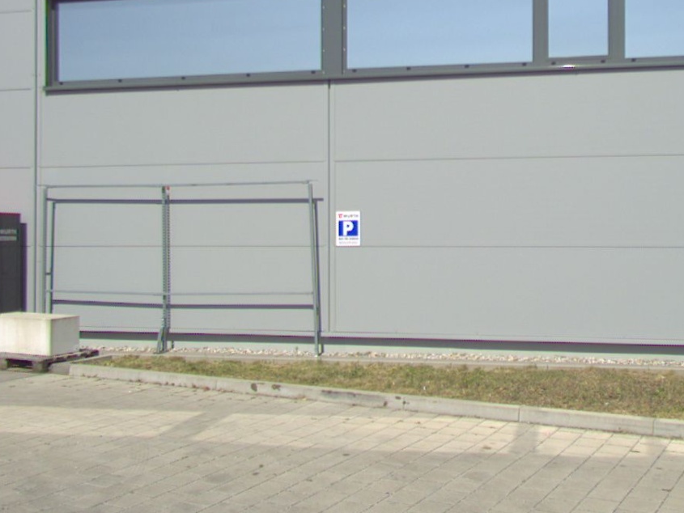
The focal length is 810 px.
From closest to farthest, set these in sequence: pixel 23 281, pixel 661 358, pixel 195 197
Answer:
pixel 661 358 < pixel 195 197 < pixel 23 281

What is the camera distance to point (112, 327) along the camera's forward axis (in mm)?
10605

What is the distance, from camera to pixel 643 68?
8.63m

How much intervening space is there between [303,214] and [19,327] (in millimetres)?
3335

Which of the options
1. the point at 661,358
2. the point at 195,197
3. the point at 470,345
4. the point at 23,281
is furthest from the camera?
the point at 23,281

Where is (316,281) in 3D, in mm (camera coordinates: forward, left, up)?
(9735, 282, -281)

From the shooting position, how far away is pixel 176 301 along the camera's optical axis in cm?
1032

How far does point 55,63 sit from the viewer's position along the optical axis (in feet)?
36.1

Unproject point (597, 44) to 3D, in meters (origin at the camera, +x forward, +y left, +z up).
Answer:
(8.90, -2.93, 2.36)

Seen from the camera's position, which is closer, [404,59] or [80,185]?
[404,59]

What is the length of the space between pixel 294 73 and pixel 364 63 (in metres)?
0.87

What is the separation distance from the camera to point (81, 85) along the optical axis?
1074 cm

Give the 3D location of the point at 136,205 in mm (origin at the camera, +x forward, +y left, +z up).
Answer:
(10446, 2555, 641)

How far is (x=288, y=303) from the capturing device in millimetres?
9886

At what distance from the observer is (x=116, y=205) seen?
10522 mm

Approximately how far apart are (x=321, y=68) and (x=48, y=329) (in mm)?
4228

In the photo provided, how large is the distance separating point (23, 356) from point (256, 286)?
262 cm

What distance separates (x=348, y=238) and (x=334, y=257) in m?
0.29

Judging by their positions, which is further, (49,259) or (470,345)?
(49,259)

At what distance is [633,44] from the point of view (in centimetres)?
878

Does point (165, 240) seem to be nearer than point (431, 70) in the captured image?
No

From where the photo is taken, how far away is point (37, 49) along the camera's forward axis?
10801 mm

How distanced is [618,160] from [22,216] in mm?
7524
